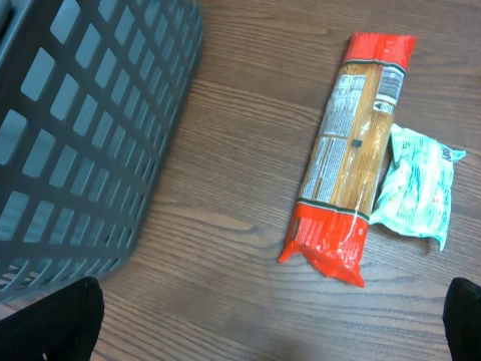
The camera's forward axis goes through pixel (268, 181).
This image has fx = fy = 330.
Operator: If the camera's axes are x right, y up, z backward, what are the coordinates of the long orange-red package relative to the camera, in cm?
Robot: (6.2, -4.0, -32.9)
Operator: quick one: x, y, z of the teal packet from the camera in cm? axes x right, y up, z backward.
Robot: (14.8, -3.0, -33.4)
